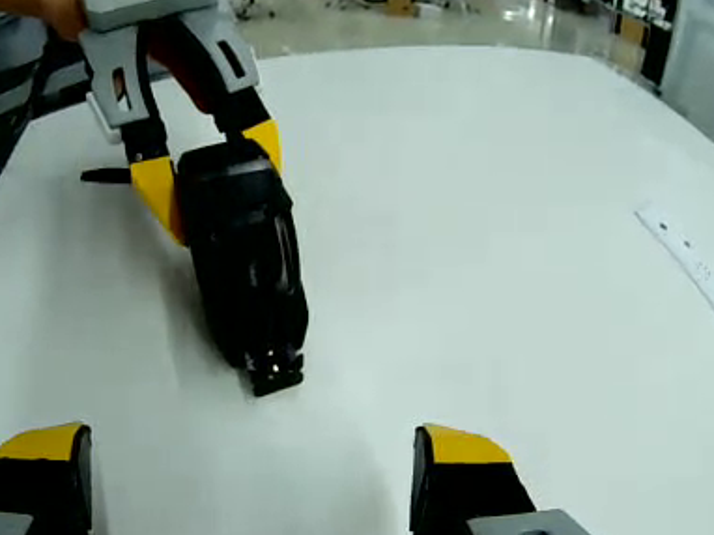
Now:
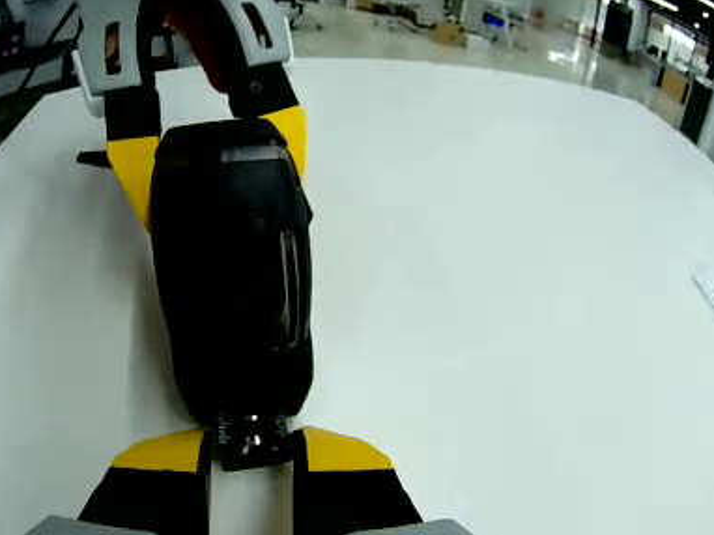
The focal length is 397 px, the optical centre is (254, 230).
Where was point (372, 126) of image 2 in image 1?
[335, 115]
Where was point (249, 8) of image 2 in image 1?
[223, 45]
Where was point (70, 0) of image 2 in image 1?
[30, 23]
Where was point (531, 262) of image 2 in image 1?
[483, 216]
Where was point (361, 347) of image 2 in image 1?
[348, 298]
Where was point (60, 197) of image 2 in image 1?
[71, 213]
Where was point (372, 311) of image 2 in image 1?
[353, 270]
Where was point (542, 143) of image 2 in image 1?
[491, 110]
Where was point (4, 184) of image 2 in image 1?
[14, 209]
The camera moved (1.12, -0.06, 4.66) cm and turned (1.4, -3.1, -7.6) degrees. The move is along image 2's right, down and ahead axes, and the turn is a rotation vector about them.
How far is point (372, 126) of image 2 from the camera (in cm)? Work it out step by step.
Match in image 1: (335, 115)
Lens distortion: too large to triangulate
Depth by eye ~ 34.8 cm
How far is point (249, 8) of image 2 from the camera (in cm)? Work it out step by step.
Match in image 1: (223, 45)
Lens distortion: too large to triangulate
Depth by eye ~ 16.3 cm
